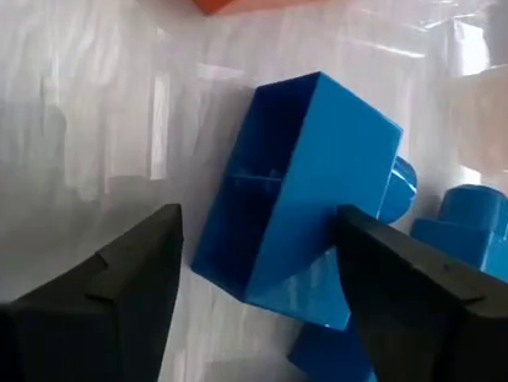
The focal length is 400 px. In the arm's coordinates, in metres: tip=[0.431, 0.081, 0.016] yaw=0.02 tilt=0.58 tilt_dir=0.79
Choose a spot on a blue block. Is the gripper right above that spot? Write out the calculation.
Blue block: pixel (302, 191)
Spot straight below the gripper: (260, 227)
Error right in the picture ≈ 0.007 m
Error up in the picture ≈ 0.011 m
Picture right, in the arm's axes = (cos(yaw), sin(yaw)) = (cos(0.02), sin(0.02)) = (1.000, 0.020)
Picture up, in the arm's axes = (-sin(yaw), cos(yaw)) = (-0.020, 1.000)
Move = error right · picture right + error up · picture up = 0.007 · (1.000, 0.020) + 0.011 · (-0.020, 1.000) = (0.007, 0.011) m
Goal = tip + move = (0.431, 0.081) + (0.007, 0.011) = (0.438, 0.092) m
Length of the move = √(0.007² + 0.011²) = 0.013 m
Lined up (within 0.02 m)? 0.013 < 0.02, so yes
